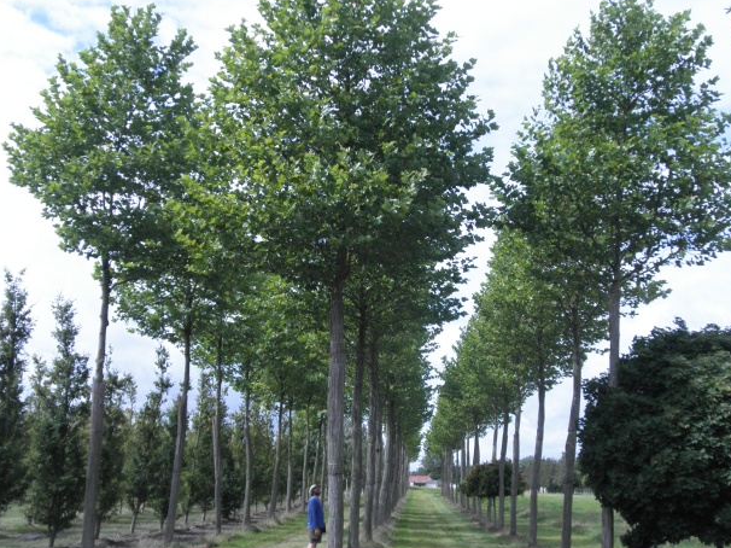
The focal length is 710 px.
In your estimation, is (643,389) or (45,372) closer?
(643,389)

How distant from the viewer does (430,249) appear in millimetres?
14584

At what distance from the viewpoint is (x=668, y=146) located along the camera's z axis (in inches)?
632

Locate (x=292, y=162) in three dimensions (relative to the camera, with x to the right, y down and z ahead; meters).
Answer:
(-1.40, -2.14, 13.66)

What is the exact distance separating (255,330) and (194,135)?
1238 cm

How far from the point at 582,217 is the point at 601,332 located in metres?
6.03

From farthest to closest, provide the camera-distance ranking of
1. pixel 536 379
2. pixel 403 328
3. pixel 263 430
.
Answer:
pixel 263 430, pixel 536 379, pixel 403 328

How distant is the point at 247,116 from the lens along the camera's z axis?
1464cm

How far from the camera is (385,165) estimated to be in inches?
541

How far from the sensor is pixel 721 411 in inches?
561

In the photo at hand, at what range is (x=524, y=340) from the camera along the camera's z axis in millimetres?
25285

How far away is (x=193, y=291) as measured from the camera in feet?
71.0

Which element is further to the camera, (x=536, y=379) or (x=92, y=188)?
(x=536, y=379)

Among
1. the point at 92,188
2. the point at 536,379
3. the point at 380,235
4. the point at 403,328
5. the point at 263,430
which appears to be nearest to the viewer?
the point at 380,235

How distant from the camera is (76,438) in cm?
2289

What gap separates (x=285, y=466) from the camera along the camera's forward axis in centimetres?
5801

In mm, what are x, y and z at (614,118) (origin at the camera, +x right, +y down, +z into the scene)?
(6107, -3798, 17238)

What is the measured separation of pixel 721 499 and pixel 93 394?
14.2m

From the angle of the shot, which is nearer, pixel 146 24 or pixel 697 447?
pixel 697 447

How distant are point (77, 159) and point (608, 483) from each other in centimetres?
1403

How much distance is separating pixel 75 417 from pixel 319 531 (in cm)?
1031

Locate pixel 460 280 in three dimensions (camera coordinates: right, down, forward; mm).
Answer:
(2269, 160, 16856)

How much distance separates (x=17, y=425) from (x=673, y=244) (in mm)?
19391
